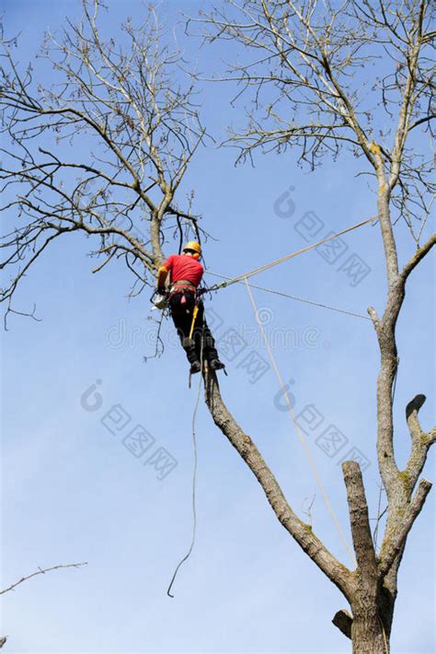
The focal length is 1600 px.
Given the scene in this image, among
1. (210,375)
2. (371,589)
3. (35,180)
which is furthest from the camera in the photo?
(35,180)

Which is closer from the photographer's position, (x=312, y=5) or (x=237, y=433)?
(x=237, y=433)

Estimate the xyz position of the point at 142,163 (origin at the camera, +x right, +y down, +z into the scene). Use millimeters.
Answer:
(-749, -1611, 15773)

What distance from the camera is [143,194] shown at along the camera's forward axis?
48.5 ft

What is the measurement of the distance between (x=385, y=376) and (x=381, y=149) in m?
3.39

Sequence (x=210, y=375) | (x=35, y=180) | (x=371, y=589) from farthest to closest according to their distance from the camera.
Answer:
(x=35, y=180)
(x=210, y=375)
(x=371, y=589)

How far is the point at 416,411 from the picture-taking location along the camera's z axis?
12.4 meters

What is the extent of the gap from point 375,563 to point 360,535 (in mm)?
227

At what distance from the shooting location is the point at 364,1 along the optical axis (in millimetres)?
15250

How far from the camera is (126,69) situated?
53.7 feet

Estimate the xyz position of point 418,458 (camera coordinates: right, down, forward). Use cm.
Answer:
(146, 95, 1159)

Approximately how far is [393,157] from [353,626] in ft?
19.1

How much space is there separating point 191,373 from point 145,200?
105 inches

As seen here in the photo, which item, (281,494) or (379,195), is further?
(379,195)

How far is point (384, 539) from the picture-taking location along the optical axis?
422 inches

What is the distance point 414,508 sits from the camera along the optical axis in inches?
420

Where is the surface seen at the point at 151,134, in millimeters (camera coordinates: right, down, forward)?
(-670, -1935, 16047)

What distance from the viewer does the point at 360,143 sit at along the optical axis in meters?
15.1

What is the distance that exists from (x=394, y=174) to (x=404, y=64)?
159 centimetres

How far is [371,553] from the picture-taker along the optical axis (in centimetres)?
1009

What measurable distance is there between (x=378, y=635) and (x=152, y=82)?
319 inches

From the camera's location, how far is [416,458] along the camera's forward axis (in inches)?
457

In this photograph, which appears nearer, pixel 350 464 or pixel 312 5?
pixel 350 464
